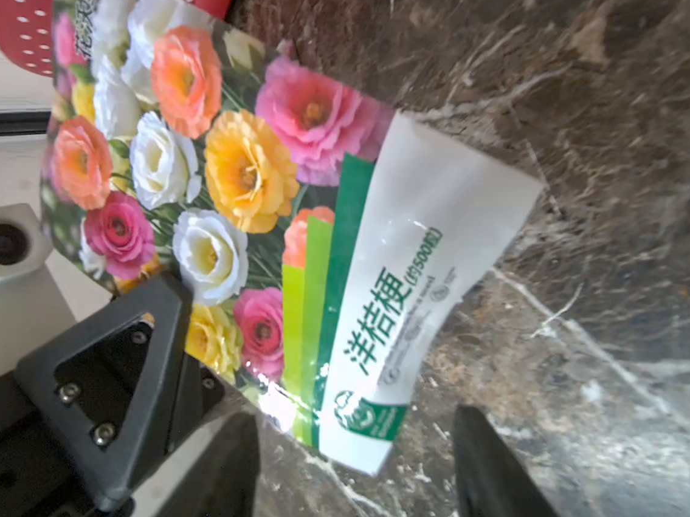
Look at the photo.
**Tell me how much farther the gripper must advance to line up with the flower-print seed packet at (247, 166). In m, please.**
About 0.05 m

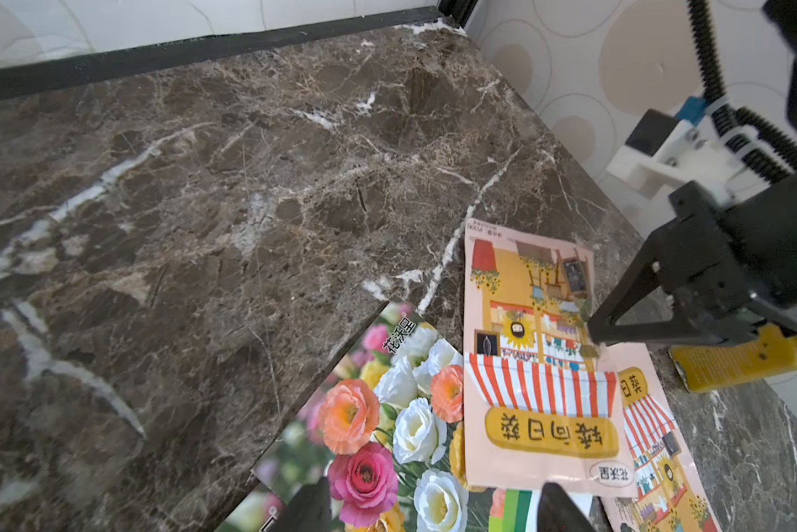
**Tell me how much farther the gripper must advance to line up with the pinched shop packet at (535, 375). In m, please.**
About 0.14 m

